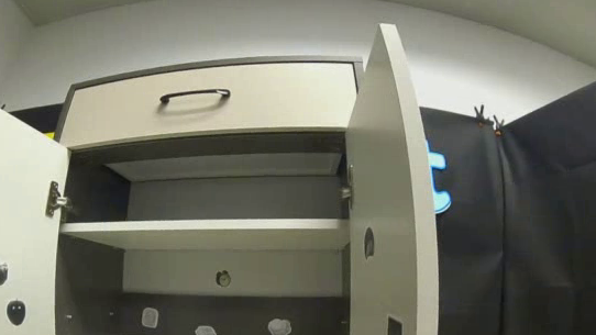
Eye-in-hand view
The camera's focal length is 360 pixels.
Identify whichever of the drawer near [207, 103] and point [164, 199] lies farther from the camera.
point [164, 199]
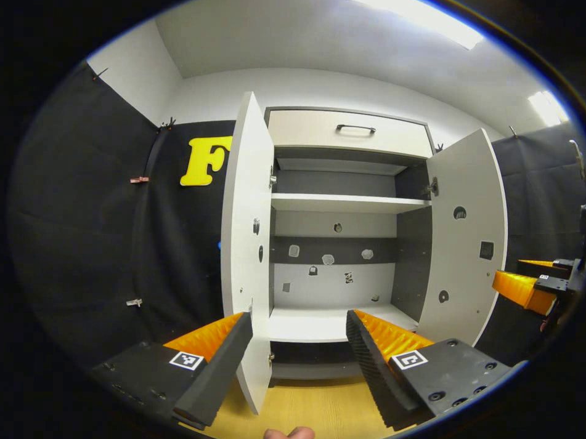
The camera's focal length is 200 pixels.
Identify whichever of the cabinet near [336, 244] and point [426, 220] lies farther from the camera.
the cabinet near [336, 244]
